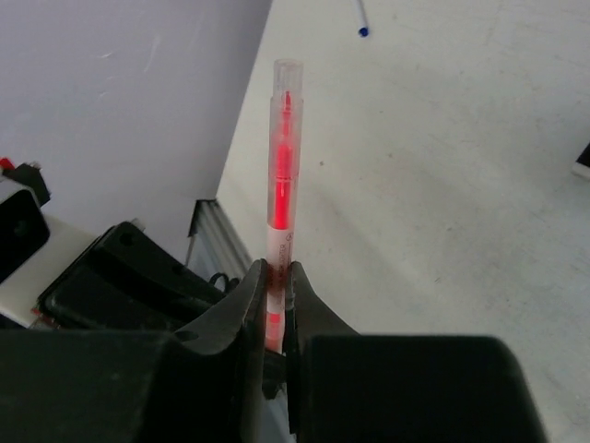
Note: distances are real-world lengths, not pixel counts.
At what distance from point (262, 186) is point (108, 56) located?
30.0 centimetres

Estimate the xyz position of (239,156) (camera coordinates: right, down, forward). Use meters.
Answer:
(-0.097, -0.122, 0.623)

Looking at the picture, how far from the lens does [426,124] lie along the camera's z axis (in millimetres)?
319

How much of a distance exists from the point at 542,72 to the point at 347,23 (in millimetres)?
230

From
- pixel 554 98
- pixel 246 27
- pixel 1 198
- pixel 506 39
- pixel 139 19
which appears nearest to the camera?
pixel 1 198

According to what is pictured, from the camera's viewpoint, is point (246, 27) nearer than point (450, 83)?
No

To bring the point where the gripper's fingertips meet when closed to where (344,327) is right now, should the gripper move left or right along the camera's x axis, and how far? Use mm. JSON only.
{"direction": "right", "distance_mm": 18}

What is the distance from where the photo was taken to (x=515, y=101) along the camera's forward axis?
0.845 feet

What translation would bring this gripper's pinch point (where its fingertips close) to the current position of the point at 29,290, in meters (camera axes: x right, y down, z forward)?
(-0.124, 0.014, 0.025)

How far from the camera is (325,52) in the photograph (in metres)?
0.434

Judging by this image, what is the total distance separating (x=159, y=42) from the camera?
55.4 centimetres

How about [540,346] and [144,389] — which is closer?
[144,389]

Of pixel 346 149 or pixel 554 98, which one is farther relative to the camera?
pixel 346 149

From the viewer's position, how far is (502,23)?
0.265 meters

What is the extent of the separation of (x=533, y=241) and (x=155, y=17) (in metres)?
0.569

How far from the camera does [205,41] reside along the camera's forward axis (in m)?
0.584

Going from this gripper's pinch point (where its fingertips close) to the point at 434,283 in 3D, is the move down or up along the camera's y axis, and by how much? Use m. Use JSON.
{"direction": "down", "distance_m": 0.032}

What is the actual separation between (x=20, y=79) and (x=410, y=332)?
1.976ft

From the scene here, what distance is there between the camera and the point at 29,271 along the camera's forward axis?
17.8 cm

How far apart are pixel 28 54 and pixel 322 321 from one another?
1.989 ft

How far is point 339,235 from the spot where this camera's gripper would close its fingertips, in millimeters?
269

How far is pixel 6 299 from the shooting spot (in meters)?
0.170

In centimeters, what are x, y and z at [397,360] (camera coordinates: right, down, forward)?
(1.0, 1.2, 3.4)

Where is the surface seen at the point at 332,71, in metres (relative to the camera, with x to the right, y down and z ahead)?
(0.044, -0.183, 0.424)

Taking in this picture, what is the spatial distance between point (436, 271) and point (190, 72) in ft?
1.681

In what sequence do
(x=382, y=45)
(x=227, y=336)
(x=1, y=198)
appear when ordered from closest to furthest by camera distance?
(x=227, y=336), (x=1, y=198), (x=382, y=45)

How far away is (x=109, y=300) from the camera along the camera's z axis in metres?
0.177
